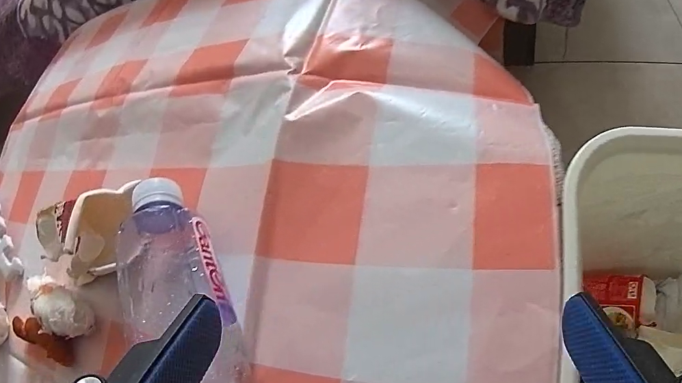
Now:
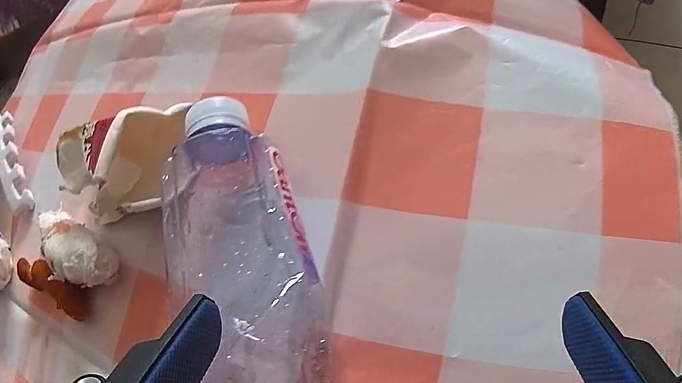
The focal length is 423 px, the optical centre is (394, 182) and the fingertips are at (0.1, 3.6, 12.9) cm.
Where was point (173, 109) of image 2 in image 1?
[124, 187]
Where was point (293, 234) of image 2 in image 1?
[212, 287]
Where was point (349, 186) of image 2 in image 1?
[261, 243]
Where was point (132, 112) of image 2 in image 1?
[90, 194]
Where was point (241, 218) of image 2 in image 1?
[172, 276]
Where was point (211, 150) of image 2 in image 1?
[149, 224]
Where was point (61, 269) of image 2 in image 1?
[48, 324]
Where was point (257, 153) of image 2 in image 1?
[184, 224]
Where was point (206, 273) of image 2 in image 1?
[150, 321]
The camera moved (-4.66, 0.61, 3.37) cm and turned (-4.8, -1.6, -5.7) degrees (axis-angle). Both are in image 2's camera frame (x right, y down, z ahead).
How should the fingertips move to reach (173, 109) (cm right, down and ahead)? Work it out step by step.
Match in image 1: (124, 187)
Lens distortion: too large to triangulate
Depth ≈ 19.8 cm
Right of the camera ≈ -11.6 cm
Down from the camera ≈ -3.9 cm
From the fingertips = (right, down, depth) - fingertips = (-11.6, -3.9, 19.8) - (0.1, 3.6, 12.9) = (-11.7, -7.5, 6.9) cm
If I closed now, would that point be between the fingertips? no
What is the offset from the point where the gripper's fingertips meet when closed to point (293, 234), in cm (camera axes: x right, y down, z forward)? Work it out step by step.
Match in image 1: (212, 287)
Lens distortion: too large to triangulate
Depth ≈ 15.6 cm
Right of the camera = (x - centre x) * depth / focal length = (293 - 394) * 15.6 / 423 = -3.7 cm
Down from the camera = (y - centre y) * depth / focal length = (234 - 182) * 15.6 / 423 = 1.9 cm
From the fingertips = (right, down, depth) - fingertips = (-3.7, 1.9, 15.6) - (0.1, 3.6, 12.9) = (-3.8, -1.7, 2.7) cm
If I closed now, would that point be between the fingertips? no
